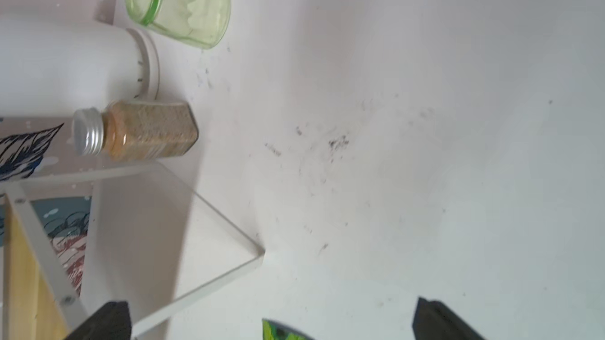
Looking from the bottle in the image, is the green jar up or down?
Up
is the bottle less than 30 millimeters across
(Y/N)
N
which direction does the green jar have to move sideways to be centered in the pic?
Right
